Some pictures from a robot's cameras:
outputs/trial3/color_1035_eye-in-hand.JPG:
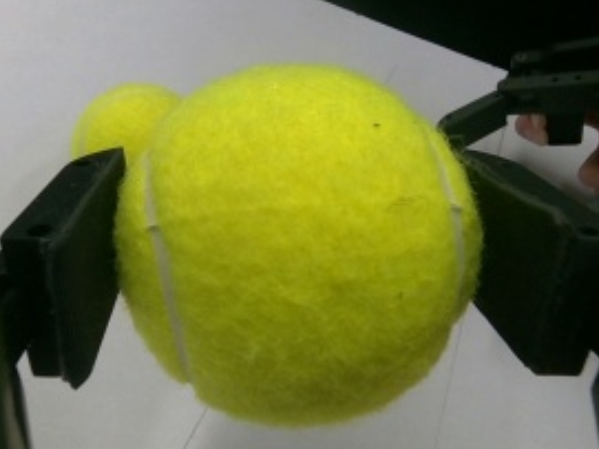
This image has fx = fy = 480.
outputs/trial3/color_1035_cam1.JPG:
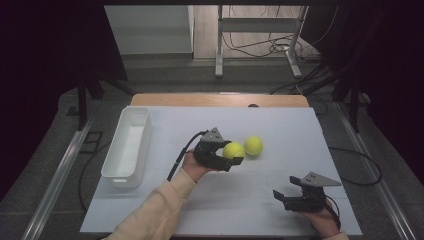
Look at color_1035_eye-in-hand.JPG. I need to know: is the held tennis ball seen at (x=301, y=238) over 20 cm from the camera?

No.

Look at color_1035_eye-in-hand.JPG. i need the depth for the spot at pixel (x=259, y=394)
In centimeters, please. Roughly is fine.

Approximately 8 cm.

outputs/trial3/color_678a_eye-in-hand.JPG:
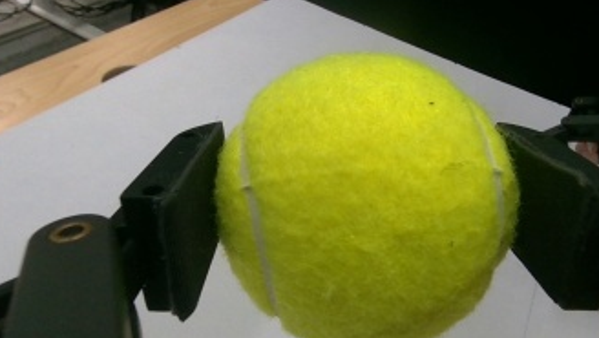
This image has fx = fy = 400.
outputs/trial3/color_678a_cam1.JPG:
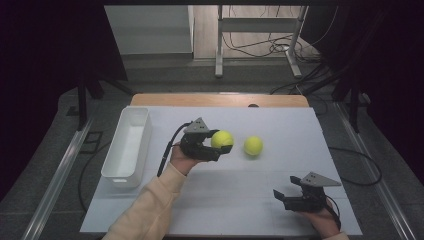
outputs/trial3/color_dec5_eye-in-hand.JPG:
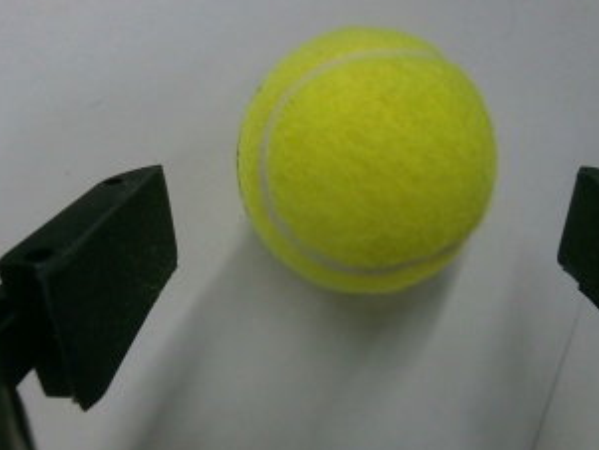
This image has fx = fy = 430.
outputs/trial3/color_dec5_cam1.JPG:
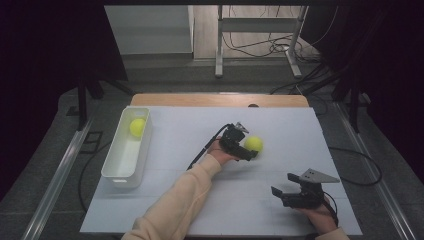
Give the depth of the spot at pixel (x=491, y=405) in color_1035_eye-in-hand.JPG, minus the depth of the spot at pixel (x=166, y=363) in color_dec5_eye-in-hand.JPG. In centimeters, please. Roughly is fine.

11 cm.

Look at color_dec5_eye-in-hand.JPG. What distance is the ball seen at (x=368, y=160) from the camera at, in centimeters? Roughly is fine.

Approximately 8 cm.

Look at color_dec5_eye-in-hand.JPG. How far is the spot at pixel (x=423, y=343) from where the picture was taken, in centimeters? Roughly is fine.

Approximately 13 cm.

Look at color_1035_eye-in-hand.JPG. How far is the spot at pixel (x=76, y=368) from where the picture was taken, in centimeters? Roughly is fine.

Approximately 8 cm.

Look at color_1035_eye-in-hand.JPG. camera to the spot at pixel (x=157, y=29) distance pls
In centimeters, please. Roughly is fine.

Approximately 35 cm.

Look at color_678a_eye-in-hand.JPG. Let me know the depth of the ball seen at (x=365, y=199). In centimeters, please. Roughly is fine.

Approximately 7 cm.

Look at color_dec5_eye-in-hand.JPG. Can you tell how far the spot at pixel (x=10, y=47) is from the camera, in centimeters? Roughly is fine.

Approximately 17 cm.

